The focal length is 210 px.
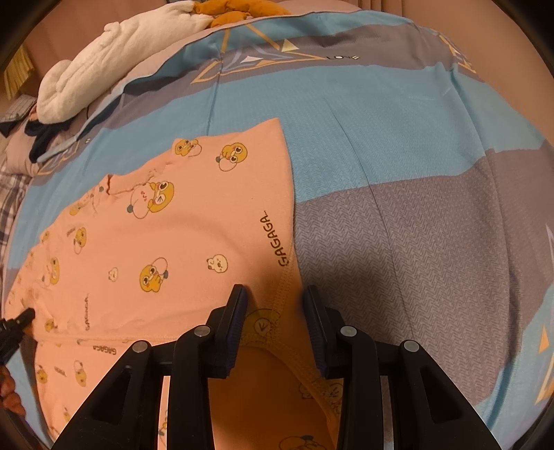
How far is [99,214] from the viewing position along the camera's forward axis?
0.163 m

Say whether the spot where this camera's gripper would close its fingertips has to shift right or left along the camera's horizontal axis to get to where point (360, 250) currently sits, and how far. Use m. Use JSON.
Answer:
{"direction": "right", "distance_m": 0.049}

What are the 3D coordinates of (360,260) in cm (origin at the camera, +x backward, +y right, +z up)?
(-11.7, 4.9, -1.3)

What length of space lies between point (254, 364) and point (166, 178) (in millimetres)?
158

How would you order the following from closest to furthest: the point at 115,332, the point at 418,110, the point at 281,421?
the point at 281,421, the point at 115,332, the point at 418,110

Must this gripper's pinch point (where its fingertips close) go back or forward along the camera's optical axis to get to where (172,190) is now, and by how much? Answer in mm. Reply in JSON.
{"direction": "forward", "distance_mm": 23}

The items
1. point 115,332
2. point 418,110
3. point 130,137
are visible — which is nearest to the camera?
point 115,332

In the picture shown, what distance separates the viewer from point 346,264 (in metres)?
0.118

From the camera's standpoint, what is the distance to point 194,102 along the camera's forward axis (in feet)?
0.802

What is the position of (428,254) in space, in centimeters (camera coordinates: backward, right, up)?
(-10.9, 9.5, -1.0)

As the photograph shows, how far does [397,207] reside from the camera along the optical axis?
12.7cm

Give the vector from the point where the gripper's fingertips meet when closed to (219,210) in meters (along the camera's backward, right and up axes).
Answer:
(-0.011, -0.040, 0.055)

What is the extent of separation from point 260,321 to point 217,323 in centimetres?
3.0

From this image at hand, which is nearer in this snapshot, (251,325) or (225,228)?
(251,325)

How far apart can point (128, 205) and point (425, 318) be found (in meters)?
0.233

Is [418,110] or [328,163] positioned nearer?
[328,163]

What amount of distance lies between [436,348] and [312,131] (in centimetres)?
19.0

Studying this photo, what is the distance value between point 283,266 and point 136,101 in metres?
0.456

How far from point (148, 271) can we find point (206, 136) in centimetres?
13.3

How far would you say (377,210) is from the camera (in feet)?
0.422

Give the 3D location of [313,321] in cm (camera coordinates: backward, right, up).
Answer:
(-8.7, 1.6, -3.6)

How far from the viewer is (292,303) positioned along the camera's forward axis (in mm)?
109

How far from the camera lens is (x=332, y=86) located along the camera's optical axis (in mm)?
211

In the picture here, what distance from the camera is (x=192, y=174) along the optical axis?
0.158 m

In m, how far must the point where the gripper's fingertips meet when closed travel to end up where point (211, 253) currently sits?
0.050

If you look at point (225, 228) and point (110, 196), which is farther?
point (110, 196)

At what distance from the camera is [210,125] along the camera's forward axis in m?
0.205
